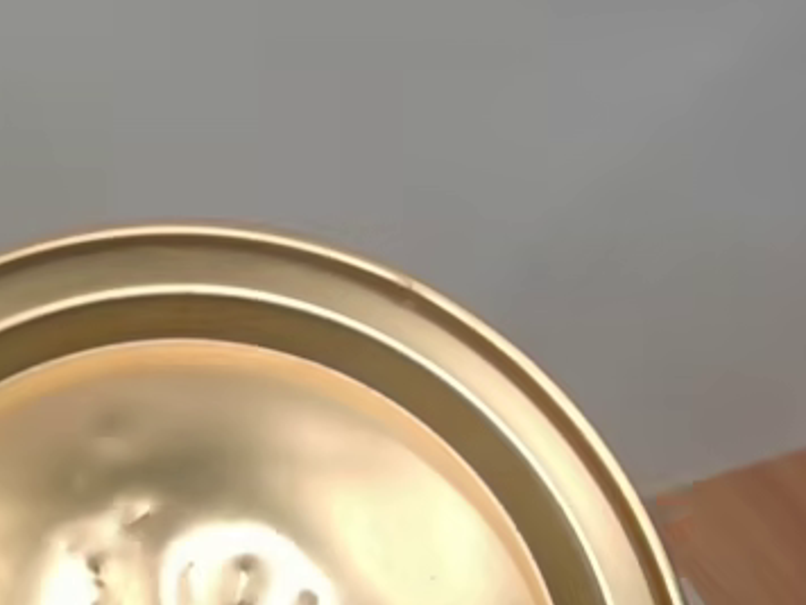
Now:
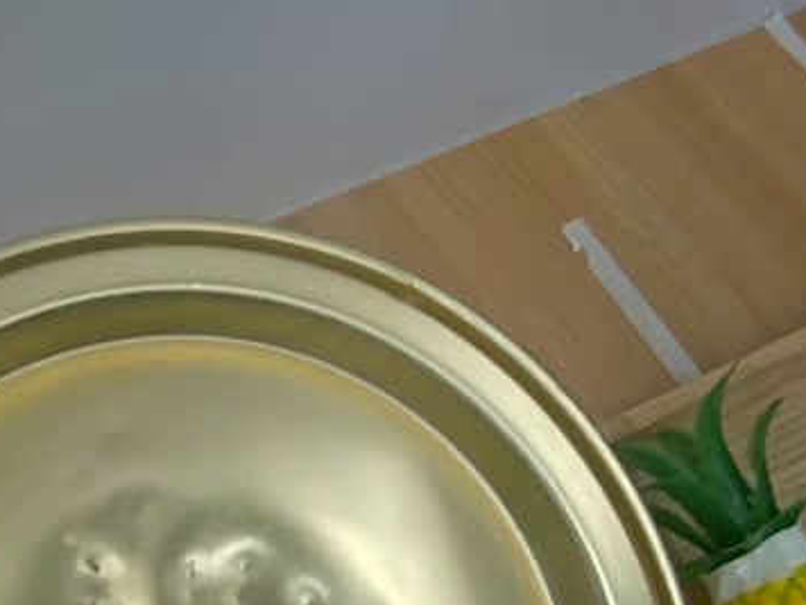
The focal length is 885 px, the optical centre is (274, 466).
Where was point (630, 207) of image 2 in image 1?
[721, 568]
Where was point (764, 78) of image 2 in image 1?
out of view
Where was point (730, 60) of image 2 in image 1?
out of view
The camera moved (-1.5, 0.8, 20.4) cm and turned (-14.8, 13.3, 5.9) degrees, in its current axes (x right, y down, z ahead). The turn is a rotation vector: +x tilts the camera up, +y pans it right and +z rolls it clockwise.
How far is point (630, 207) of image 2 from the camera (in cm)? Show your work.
Match in image 1: (721, 568)
Lens distortion: small
Without the rotation = (721, 568) rotated by (14.8, -13.3, -5.9) degrees = (485, 305)
Disparity in x = 485 - 630 = -145 px
Pixels from centre = 485 - 274 = 211 px
Depth = (focal length × move right - pixels from centre × move ahead) / disparity = (885 × (-1.5) - 211 × 20.4) / (-145) = (-1327.5 - 4304.4) / (-145) = -5631.9 / (-145) = 38.8 cm
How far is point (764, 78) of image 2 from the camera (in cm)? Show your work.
Match in image 1: out of view, so can't triangulate
Depth ≈ 42.2 cm
